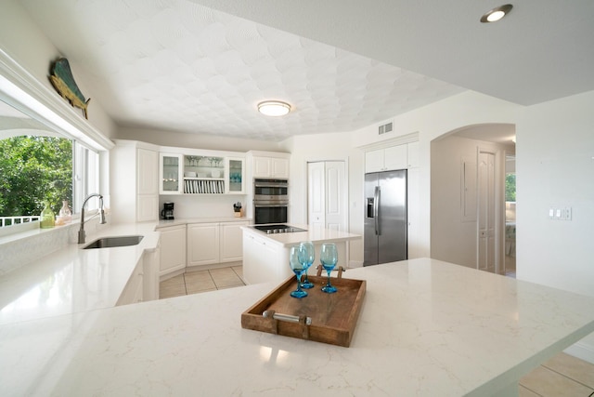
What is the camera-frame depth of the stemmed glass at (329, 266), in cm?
115.7
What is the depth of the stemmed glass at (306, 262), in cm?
113.4
